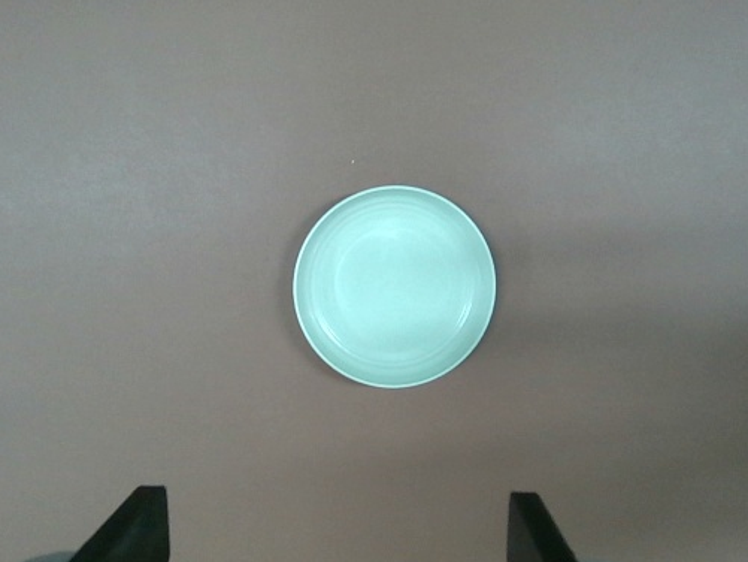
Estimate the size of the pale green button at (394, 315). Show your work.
True span ≈ 18.1 cm
Opposite edges: (394, 186), (394, 387)
Span in the image = 387 - 186 = 201 px
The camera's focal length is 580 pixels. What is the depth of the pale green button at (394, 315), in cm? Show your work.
Depth = focal length * true span / span in the image = 580 * 18.1 / 201 = 52.2 cm
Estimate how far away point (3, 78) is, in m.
0.502
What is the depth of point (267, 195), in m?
0.520
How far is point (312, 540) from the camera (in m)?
0.571
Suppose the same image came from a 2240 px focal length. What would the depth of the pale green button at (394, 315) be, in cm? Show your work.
Depth = focal length * true span / span in the image = 2240 * 18.1 / 201 = 201.7 cm
